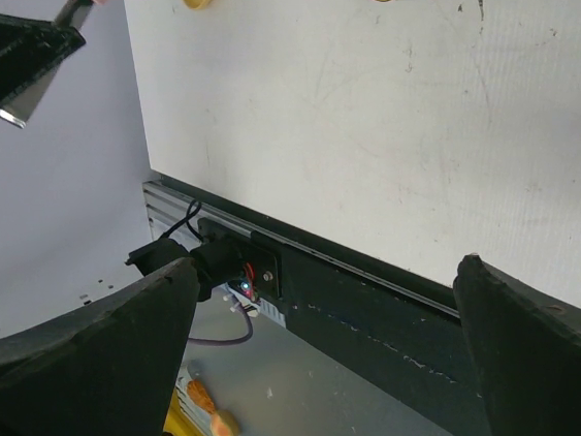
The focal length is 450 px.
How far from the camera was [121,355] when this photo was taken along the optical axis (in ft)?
0.32

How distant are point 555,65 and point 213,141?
0.47m

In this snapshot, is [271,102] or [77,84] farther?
[77,84]

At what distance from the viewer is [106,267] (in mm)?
900

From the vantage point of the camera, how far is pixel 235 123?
592 mm

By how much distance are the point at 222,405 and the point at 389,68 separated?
2.488ft

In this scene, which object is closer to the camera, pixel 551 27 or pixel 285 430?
pixel 551 27

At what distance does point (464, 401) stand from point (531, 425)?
0.38 meters

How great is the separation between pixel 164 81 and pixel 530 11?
0.56 metres

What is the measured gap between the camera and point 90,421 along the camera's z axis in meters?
0.09

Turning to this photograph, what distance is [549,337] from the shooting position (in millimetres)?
82

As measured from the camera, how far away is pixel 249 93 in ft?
1.81

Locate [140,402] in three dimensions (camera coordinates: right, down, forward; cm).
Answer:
(-3.5, 4.3, 10.9)

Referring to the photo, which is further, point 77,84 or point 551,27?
point 77,84

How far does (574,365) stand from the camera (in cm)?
7.4

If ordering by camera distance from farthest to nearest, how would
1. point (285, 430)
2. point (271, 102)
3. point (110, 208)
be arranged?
1. point (110, 208)
2. point (285, 430)
3. point (271, 102)

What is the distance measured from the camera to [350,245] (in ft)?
1.61

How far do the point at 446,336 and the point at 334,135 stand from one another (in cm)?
22.9

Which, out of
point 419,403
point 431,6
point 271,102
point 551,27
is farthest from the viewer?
point 271,102

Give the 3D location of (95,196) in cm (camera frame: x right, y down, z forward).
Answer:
(-35.3, -3.9, 84.3)

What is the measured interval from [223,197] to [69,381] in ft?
2.01

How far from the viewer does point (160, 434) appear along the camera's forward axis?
0.12 meters

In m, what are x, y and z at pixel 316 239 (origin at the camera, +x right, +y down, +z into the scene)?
(0.033, 0.026, 0.547)
